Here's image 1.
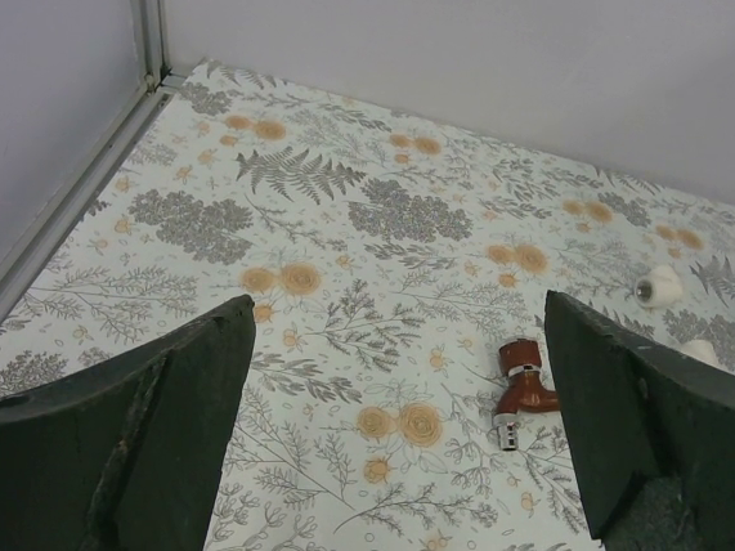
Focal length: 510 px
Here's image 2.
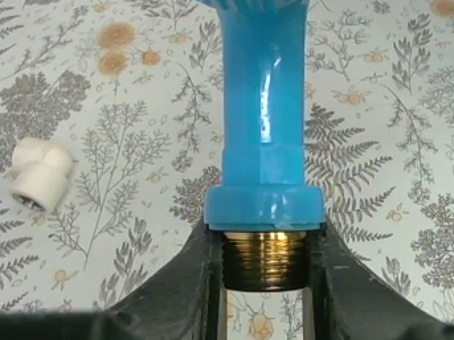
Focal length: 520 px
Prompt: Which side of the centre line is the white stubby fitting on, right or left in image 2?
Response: left

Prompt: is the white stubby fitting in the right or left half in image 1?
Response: right

